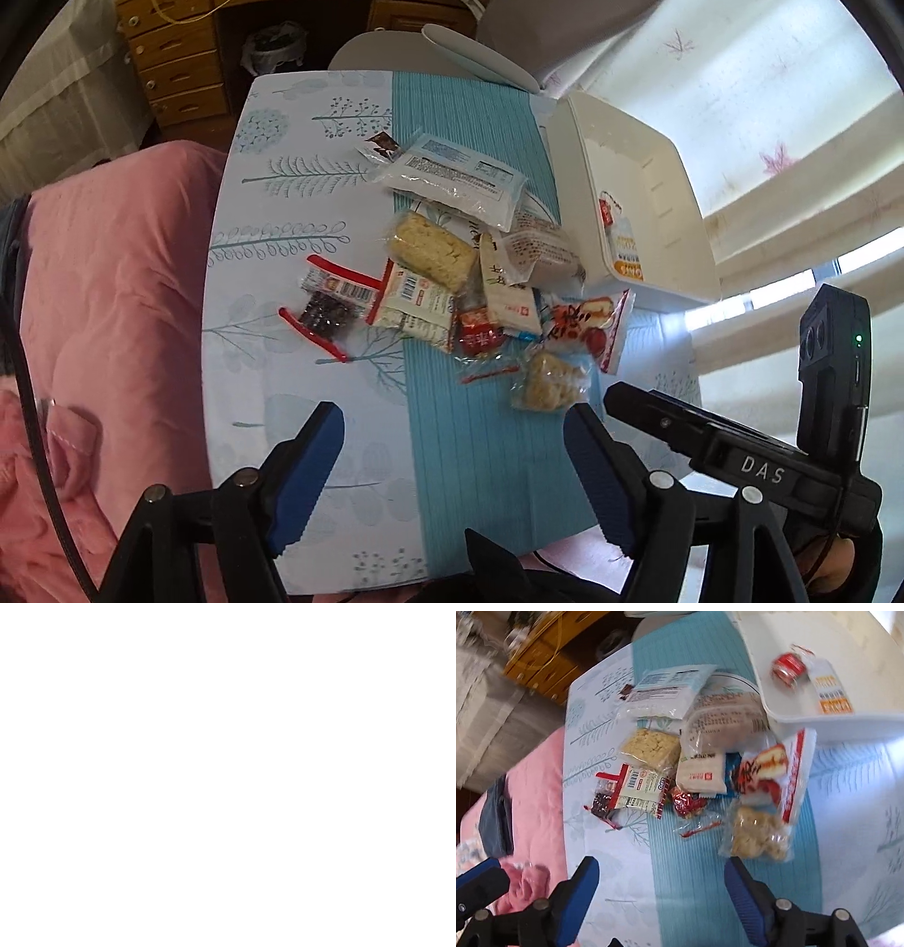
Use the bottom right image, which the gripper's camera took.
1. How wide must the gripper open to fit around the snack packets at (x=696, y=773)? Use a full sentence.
Edge to edge, the snack packets at (x=696, y=773) spans 6.0 centimeters.
